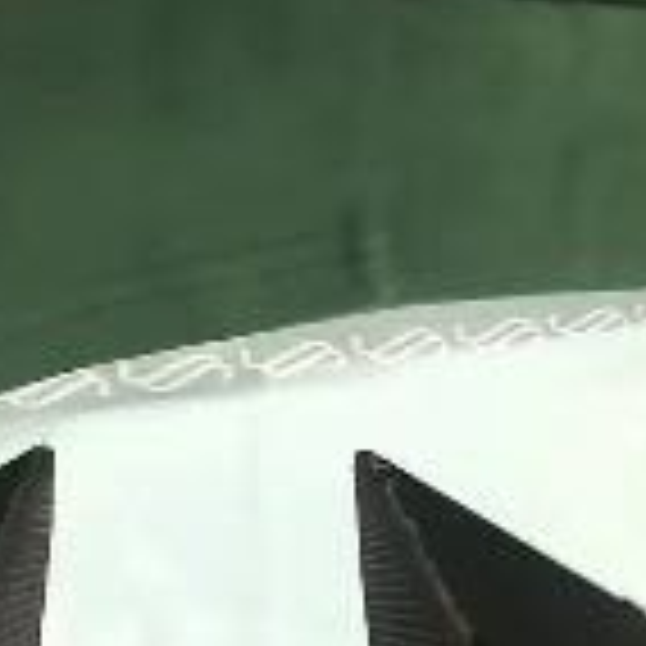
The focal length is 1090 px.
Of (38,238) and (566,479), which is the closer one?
(38,238)

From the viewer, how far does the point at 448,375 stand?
32.5 centimetres

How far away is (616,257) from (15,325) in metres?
0.19

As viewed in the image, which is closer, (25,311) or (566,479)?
(25,311)

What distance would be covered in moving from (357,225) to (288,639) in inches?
4.68

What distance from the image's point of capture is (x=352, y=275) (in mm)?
304

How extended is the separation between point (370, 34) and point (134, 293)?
0.311 ft

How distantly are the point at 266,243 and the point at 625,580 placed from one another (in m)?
0.18

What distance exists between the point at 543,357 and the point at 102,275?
0.14 metres

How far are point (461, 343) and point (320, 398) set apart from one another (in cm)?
4.8

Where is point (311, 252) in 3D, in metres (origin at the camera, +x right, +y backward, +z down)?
(-0.003, -0.296, -0.019)

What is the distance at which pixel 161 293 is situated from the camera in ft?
0.91

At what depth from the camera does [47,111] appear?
256 mm

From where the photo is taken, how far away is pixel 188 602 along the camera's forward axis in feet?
0.97

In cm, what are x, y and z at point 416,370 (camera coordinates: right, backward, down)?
(2.7, -31.9, 1.4)

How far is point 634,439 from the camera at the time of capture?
0.36 metres

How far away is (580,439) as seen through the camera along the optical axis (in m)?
0.35

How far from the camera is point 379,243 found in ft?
1.00

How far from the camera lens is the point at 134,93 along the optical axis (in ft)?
0.87

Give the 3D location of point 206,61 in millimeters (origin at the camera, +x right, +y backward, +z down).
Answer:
(-29, -273, -66)
